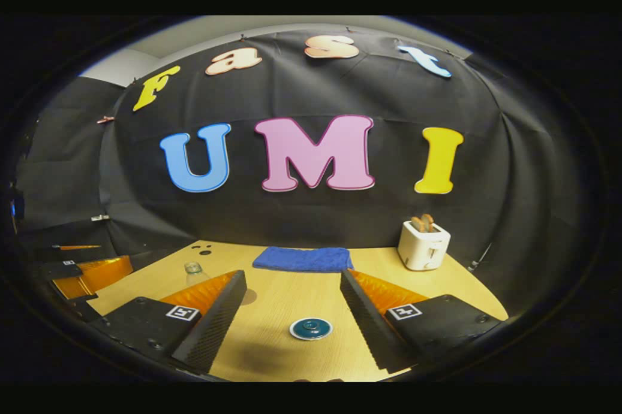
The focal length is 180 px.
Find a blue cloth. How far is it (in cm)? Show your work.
Pixel: (304, 259)
Edges: (255, 259), (351, 260)
Apparent span = sqrt((351 - 255)^2 + (260 - 259)^2) = 96 px
Actual span: about 36.7 cm
Distance from the camera = focal length * actual span / apparent span = 180 * 36.7 / 96 = 68.8 cm
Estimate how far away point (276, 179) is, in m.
0.59
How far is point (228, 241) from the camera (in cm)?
76.9
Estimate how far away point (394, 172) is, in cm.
52.7
